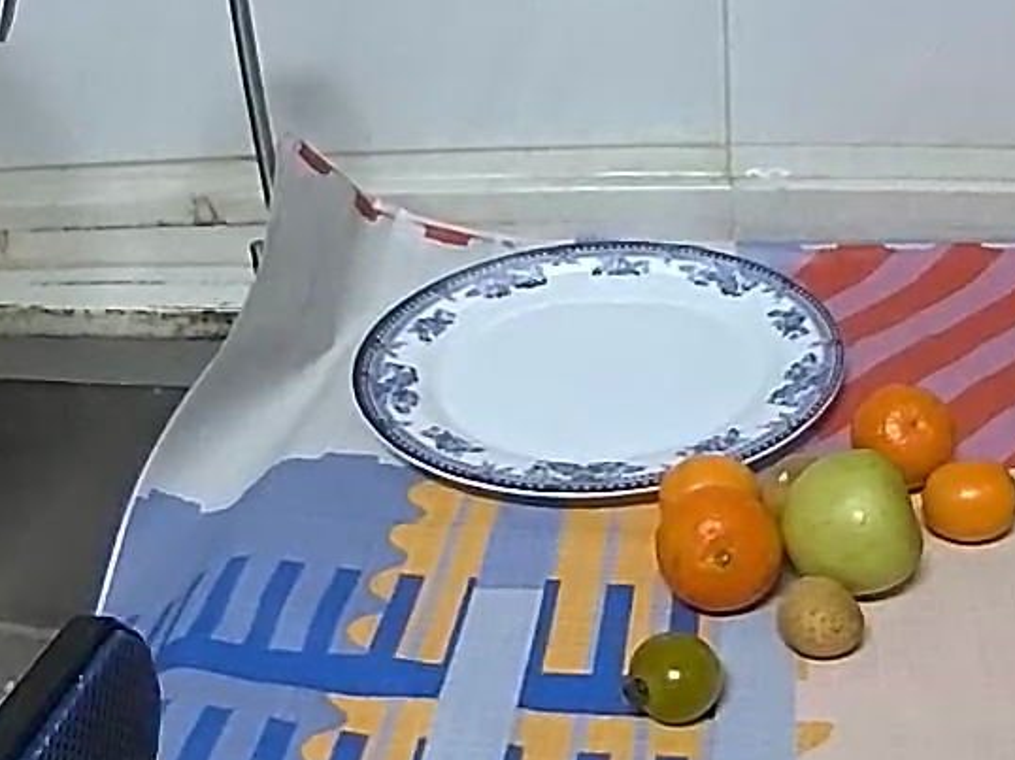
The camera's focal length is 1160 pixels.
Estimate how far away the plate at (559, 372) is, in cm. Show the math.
Actual span ≈ 21.6 cm
Edges: (356, 392), (841, 348)
Apparent span = √((841 - 356)² + (392 - 348)²) = 487 px
Depth = focal length · actual span / apparent span = 1160 · 21.6 / 487 = 51.4 cm
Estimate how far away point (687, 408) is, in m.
0.494
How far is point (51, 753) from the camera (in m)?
0.082
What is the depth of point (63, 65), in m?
0.630
